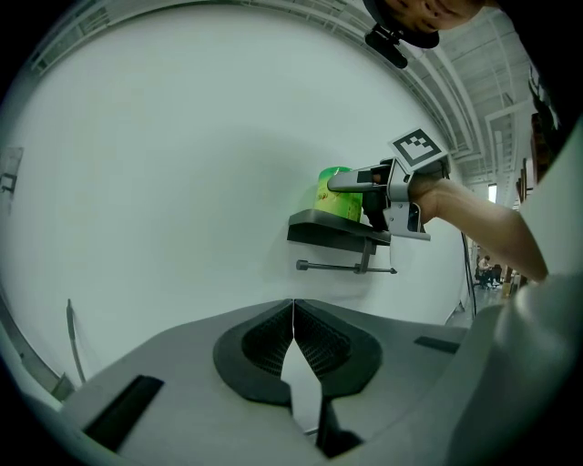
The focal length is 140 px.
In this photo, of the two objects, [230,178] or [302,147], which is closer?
[230,178]

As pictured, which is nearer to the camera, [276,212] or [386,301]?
[276,212]

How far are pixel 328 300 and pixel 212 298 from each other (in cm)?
26.3

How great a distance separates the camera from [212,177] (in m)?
0.232

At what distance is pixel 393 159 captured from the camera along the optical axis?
15.2cm

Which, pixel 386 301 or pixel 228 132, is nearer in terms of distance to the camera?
pixel 228 132

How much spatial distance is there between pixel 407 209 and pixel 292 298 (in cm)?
26.9

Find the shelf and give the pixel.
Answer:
(332,228)

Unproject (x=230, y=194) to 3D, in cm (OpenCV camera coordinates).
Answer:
(-11.7, -7.2, 24.4)

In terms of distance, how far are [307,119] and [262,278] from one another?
39.7 cm

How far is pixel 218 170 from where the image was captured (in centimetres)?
23.5

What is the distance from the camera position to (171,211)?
0.681 feet

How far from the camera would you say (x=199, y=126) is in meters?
0.217

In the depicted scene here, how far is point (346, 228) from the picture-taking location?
8.37 inches

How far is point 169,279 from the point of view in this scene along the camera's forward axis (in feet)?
0.672

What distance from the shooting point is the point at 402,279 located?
1.413 ft

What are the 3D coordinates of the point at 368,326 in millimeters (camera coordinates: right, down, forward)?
(42, 52, 61)

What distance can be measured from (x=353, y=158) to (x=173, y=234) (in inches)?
18.38
